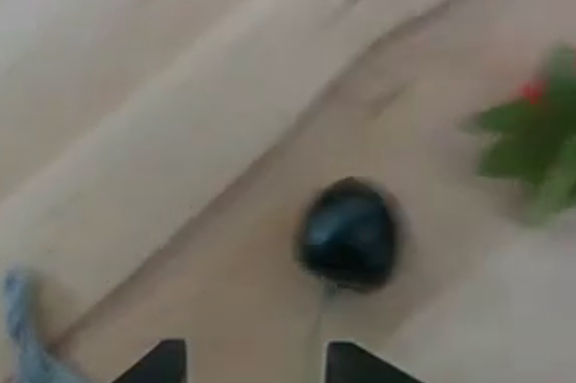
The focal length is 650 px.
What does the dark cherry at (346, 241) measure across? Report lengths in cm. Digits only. 2.2
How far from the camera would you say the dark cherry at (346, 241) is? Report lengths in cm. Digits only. 14.6
